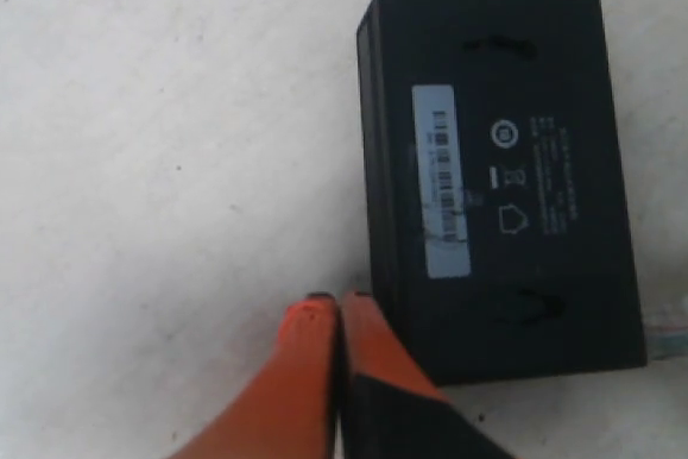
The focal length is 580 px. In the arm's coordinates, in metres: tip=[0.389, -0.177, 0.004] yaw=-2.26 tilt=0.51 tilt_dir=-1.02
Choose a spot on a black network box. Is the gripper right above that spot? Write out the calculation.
Black network box: at (503, 253)
Spot straight below the gripper: (327, 324)
Gap right in the picture ≈ 0.031 m
Gap up in the picture ≈ 0.017 m
Picture right, in the arm's axes = (cos(yaw), sin(yaw)) = (cos(-2.26), sin(-2.26)) = (-0.636, -0.772)
Picture up, in the arm's axes = (-sin(yaw), cos(yaw)) = (0.772, -0.636)
Move = gap right · picture right + gap up · picture up = 0.031 · (-0.636, -0.772) + 0.017 · (0.772, -0.636) = (-0.007, -0.035) m
New position = tip + move = (0.389, -0.177) + (-0.007, -0.035) = (0.382, -0.212) m
Length of the move = √((-0.007)² + (-0.035)²) = 0.036 m
Lined up (within 0.02 m)? 0.036 ≥ 0.02, so no
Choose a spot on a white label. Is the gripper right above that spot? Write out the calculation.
White label: at (439, 163)
Spot straight below the gripper: (327, 324)
Gap right in the picture ≈ 0.019 m
Gap up in the picture ≈ 0.035 m
Picture right, in the arm's axes = (cos(yaw), sin(yaw)) = (cos(-2.26), sin(-2.26)) = (-0.636, -0.772)
Picture up, in the arm's axes = (-sin(yaw), cos(yaw)) = (0.772, -0.636)
Move = gap right · picture right + gap up · picture up = 0.019 · (-0.636, -0.772) + 0.035 · (0.772, -0.636) = (0.015, -0.037) m
New position = tip + move = (0.389, -0.177) + (0.015, -0.037) = (0.404, -0.214) m
Length of the move = √(0.015² + (-0.037)²) = 0.040 m
Lined up (within 0.02 m)? 0.040 ≥ 0.02, so no
